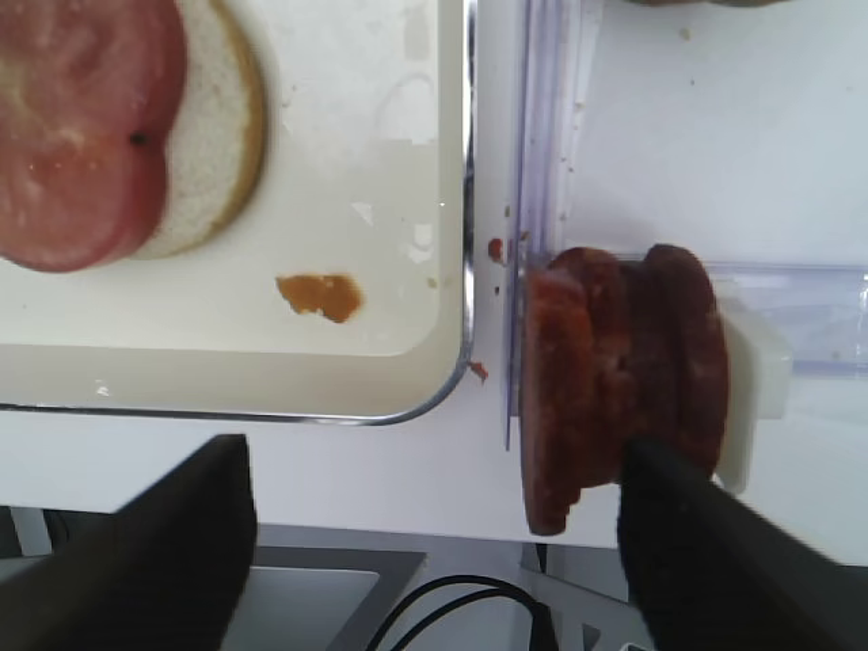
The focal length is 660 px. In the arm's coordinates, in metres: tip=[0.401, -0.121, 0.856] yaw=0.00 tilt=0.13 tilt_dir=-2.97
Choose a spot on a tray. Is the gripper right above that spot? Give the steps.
Tray: at (194, 332)
Where the gripper would land: (467, 330)
Offset right in the image ~ -0.088 m
Offset up in the image ~ -0.015 m
Image right, in the arm's axes = (cos(yaw), sin(yaw)) = (cos(0.00), sin(0.00)) = (1.000, 0.000)
Image up, in the arm's axes = (-sin(yaw), cos(yaw)) = (0.000, 1.000)
Move = offset right * image right + offset up * image up = -0.088 * (1.000, 0.000) + (-0.015) * (0.000, 1.000) = (-0.088, -0.015) m
Goal = tip + move = (0.401, -0.121) + (-0.088, -0.015) = (0.313, -0.136) m
Length of the move = sqrt((-0.088)**2 + (-0.015)**2) = 0.089 m
Lined up (within 0.02 m)? 0.089 >= 0.02, so no
